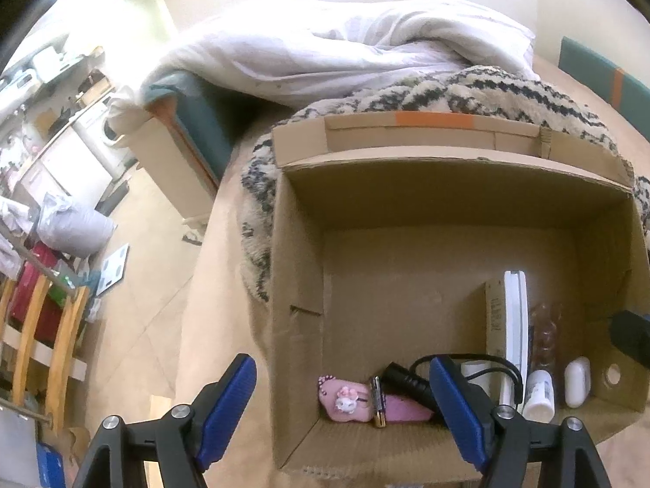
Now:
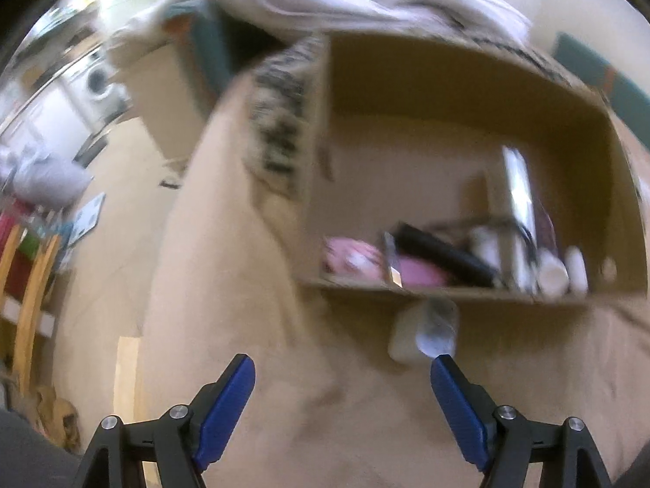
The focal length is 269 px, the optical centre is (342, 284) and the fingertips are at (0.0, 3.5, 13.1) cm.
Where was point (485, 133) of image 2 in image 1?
[486, 229]
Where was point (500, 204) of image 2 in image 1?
[495, 331]
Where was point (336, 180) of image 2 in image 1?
[325, 314]
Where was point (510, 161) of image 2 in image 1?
[508, 286]
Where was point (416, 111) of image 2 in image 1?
[409, 219]
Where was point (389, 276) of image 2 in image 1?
[375, 419]
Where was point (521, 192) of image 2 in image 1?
[517, 321]
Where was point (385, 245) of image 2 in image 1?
[373, 385]
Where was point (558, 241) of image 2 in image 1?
[559, 353]
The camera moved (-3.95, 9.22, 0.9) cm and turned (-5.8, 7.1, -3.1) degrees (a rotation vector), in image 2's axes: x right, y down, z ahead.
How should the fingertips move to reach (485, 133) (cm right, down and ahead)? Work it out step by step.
Same point in image 1: (486, 229)
Lens distortion: too large to triangulate
Estimated depth ≈ 22.4 cm
Right of the camera ≈ 15.2 cm
Down from the camera ≈ -16.0 cm
Offset = (right, down, depth) − fingertips = (15.2, -16.0, 22.4) − (0.0, 3.5, 13.1) = (15.2, -19.5, 9.3) cm
Is that point where the fingertips would close? no
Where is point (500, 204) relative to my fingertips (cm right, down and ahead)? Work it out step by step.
Same point in image 1: (495, 331)
Lens distortion: too large to triangulate
Estimated depth ≈ 19.7 cm
Right of the camera ≈ 13.7 cm
Down from the camera ≈ -6.9 cm
Offset = (right, down, depth) − fingertips = (13.7, -6.9, 19.7) − (0.0, 3.5, 13.1) = (13.7, -10.4, 6.6) cm
Is that point where the fingertips would close? no
